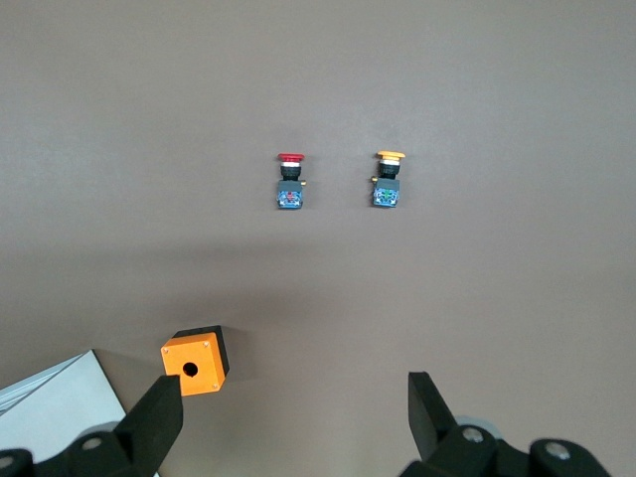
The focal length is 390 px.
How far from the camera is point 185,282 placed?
59.4 centimetres

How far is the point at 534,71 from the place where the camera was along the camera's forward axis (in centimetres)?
54.3

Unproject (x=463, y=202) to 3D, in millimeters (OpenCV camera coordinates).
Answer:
(213, -56, 572)

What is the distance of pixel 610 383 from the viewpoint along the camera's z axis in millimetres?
611

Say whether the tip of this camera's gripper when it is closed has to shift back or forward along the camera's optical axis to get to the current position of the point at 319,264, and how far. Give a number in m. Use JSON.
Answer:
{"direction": "forward", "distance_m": 0.424}

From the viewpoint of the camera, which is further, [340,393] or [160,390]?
[340,393]

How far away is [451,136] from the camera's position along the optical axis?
1.830 ft

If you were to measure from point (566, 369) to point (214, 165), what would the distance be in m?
0.64

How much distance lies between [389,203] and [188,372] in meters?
0.38

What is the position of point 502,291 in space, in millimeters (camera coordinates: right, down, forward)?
(281, 80, 591)

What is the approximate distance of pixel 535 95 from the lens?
21.56 inches

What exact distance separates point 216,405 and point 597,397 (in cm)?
61.8

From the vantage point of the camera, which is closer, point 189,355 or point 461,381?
point 189,355

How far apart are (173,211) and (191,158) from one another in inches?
3.29

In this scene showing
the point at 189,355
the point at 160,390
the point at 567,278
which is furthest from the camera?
the point at 567,278

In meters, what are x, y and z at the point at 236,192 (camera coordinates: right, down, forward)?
(-0.125, -0.071, 0.573)

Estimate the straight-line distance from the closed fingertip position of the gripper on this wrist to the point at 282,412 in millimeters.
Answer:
514

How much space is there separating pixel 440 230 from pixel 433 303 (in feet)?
0.38

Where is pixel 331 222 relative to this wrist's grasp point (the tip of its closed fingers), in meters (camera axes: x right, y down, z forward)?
(0.027, -0.087, 0.414)

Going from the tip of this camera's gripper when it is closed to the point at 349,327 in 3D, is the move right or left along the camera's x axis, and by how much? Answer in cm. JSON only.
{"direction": "right", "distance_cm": 5.6}

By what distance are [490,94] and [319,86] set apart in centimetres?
24.6

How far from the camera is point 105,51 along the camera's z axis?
545 millimetres

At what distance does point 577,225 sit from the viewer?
57.4 centimetres

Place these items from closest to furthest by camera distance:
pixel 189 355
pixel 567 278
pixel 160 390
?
pixel 160 390 < pixel 189 355 < pixel 567 278

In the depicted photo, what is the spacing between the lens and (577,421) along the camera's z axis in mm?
622

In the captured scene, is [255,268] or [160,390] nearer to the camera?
[160,390]

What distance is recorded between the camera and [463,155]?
0.56 m
